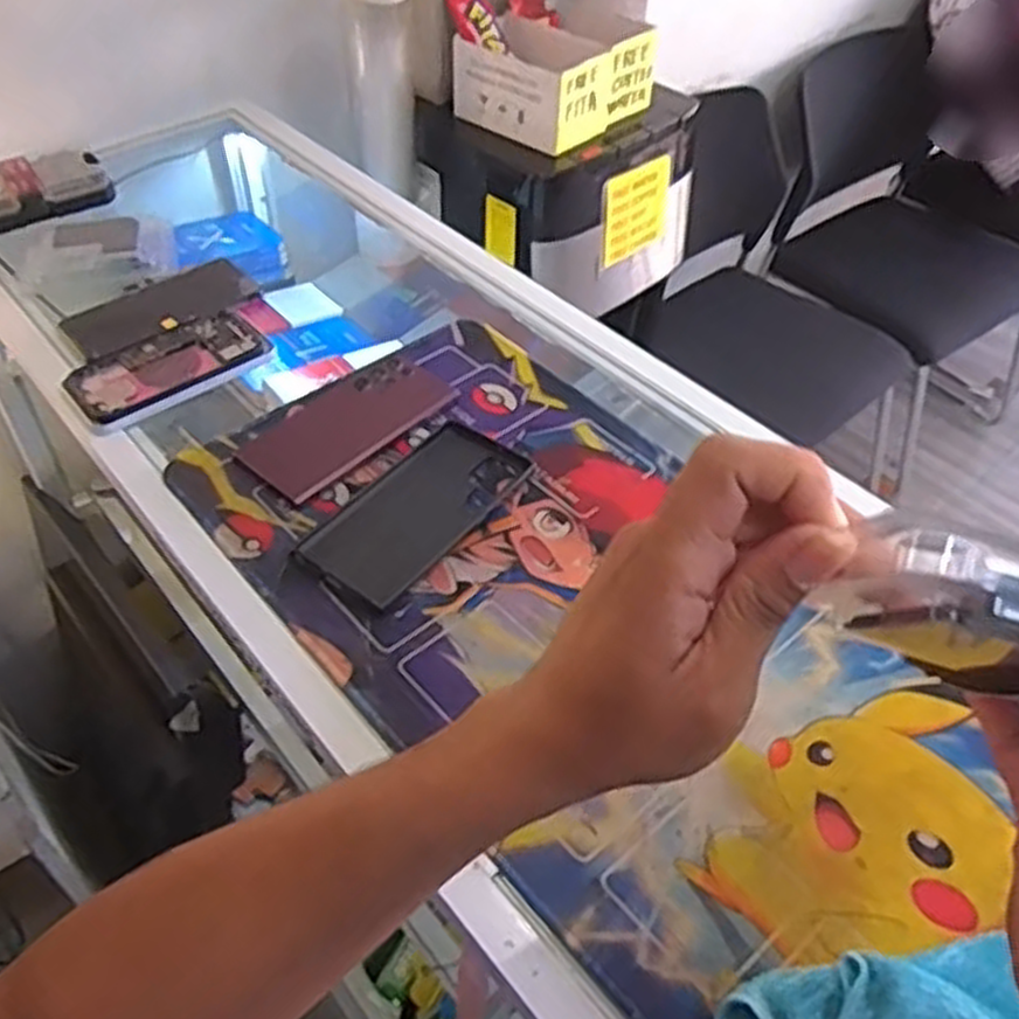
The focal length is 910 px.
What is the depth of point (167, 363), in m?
0.730
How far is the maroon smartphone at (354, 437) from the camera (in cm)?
68.4
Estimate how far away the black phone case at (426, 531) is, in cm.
63.0
